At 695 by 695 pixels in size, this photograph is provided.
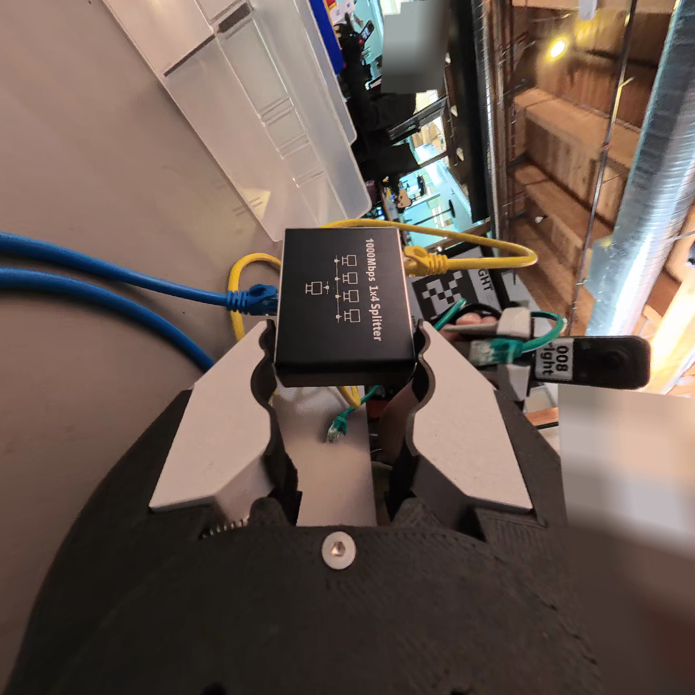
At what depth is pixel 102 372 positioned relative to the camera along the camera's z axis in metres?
0.110

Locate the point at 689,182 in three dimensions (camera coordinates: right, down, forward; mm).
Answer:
(2445, -1180, 2087)

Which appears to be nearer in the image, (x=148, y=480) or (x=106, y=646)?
(x=106, y=646)

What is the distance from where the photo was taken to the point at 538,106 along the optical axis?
14.286 ft

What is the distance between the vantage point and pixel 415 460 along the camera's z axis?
71mm

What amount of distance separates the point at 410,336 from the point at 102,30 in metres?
0.242

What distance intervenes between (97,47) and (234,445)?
0.230 m

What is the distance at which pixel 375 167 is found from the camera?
201.6 centimetres

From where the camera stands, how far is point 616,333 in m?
3.339

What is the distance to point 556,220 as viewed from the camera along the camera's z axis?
466.8 cm

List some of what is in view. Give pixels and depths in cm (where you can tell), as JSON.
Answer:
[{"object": "green cord", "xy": [500, 349]}, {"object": "black switch", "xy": [342, 304], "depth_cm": 13.0}]

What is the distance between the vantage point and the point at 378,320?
0.127m

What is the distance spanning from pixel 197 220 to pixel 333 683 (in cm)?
22.1

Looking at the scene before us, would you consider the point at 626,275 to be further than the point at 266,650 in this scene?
Yes

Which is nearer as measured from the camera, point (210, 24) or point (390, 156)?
point (210, 24)

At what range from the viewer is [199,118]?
0.213m

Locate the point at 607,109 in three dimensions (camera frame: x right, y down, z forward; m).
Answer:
(3.141, -2.871, 3.517)

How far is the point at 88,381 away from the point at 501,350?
0.187 meters
